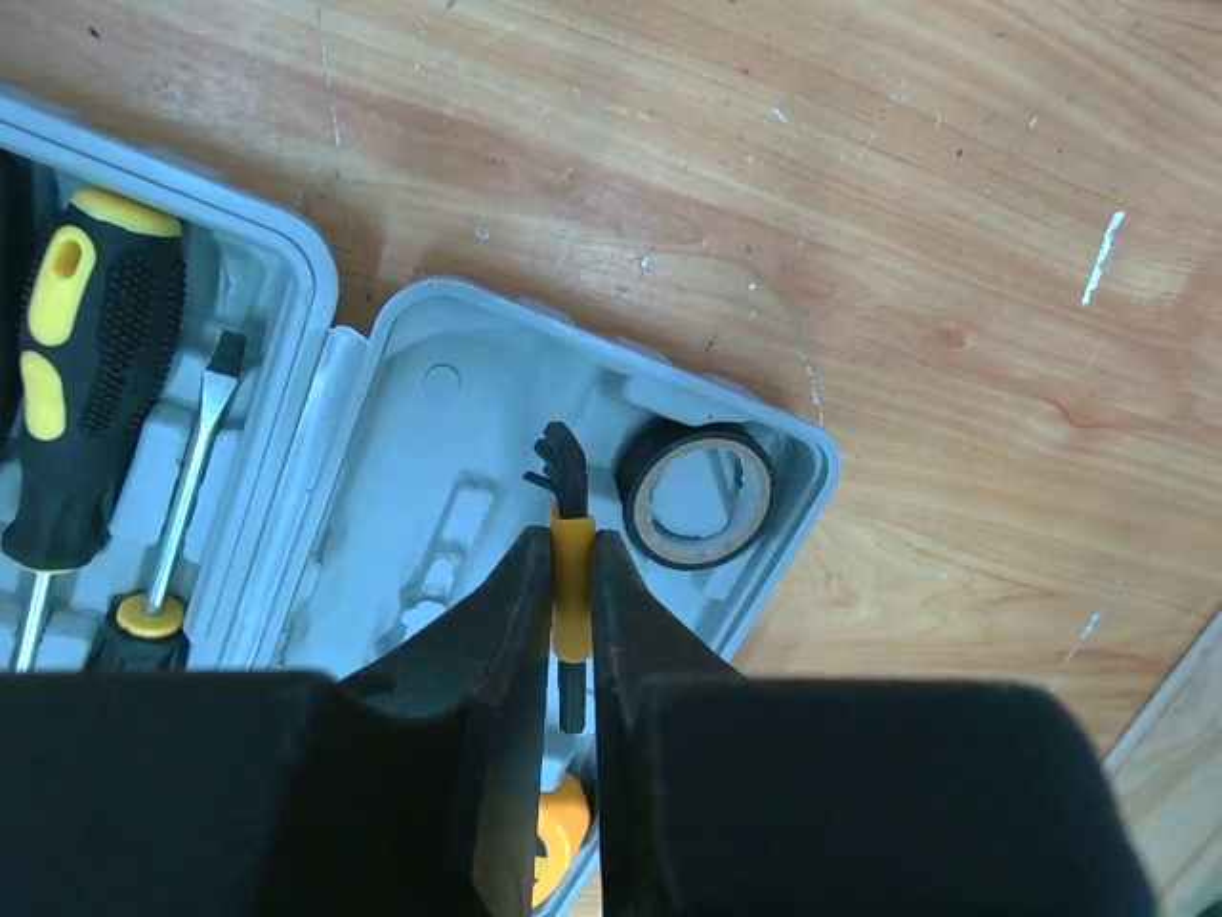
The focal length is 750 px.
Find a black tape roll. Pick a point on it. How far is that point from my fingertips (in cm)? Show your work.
Where the fingertips would meet: pixel (573, 552), depth ≈ 14.9 cm
Black tape roll: pixel (663, 440), depth ≈ 18.9 cm
Forward = object depth − fingertip depth = 18.9 − 14.9 = 4.0 cm
Right of the fingertips ≈ 2.1 cm
Down from the fingertips ≈ -2.3 cm
Total distance = √(forward² + right² + down²) = √(4.0² + 2.1² + (-2.3)²) = 5.1 cm
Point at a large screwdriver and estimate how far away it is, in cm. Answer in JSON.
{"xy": [104, 310], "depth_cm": 13.7}
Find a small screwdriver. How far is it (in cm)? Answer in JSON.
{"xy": [142, 639], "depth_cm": 17.2}
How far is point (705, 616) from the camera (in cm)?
22.1
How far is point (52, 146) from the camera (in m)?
0.13
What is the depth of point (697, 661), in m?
0.08
